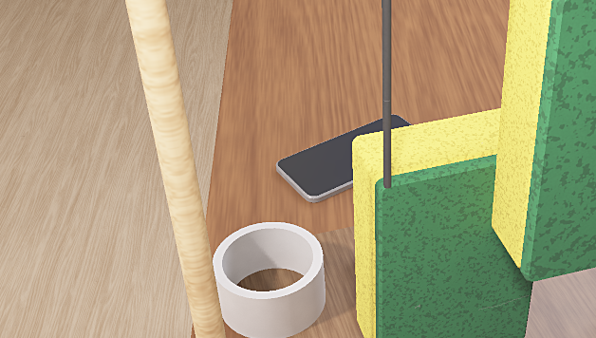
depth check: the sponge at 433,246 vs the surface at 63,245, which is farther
The surface at 63,245
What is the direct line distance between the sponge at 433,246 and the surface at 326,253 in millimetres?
446 mm
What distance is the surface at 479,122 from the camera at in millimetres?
314 mm
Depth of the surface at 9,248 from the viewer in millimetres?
1926 mm
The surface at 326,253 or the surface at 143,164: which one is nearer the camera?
The surface at 326,253
